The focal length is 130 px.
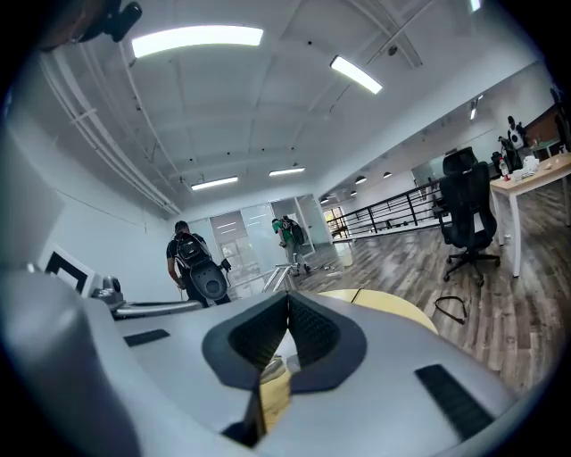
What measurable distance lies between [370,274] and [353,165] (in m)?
3.358

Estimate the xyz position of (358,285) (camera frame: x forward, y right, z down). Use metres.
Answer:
(1.700, 1.030, 0.870)

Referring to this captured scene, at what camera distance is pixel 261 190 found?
4961 millimetres

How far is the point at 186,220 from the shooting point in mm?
3845

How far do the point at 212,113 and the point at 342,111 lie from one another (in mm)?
3283

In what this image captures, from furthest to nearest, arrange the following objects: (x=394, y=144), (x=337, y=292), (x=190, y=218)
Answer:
(x=190, y=218) → (x=394, y=144) → (x=337, y=292)

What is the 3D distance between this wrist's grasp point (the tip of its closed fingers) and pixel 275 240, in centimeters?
471.1

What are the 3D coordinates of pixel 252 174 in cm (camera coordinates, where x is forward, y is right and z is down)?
(492.3, -128.1, -192.5)

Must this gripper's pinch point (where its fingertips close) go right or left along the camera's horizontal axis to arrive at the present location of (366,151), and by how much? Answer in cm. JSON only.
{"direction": "right", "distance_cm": 228.3}

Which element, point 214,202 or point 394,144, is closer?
point 394,144

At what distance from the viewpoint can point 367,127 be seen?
2877 millimetres

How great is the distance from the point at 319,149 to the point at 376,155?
7.370ft

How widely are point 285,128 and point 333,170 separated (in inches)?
87.34

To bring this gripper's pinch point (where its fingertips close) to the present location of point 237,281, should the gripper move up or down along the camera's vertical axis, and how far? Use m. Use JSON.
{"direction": "down", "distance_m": 1.809}

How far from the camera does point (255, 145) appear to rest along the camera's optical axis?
3.697m

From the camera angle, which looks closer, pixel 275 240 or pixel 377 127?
pixel 377 127

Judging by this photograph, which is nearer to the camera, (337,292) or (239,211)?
(337,292)

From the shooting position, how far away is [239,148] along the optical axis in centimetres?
355.5

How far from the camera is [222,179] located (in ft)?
10.803

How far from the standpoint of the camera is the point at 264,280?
3.654m

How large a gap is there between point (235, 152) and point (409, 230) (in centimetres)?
540.2

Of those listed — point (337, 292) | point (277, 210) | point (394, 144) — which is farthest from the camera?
point (277, 210)

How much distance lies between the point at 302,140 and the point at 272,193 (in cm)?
219.3

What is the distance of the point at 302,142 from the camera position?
4143 millimetres

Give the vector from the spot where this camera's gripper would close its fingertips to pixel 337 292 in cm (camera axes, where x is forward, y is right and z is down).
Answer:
(40.7, 22.4, 23.4)

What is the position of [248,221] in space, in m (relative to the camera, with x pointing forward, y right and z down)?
(4.585, -1.316, -0.094)

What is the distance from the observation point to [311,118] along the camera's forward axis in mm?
3143
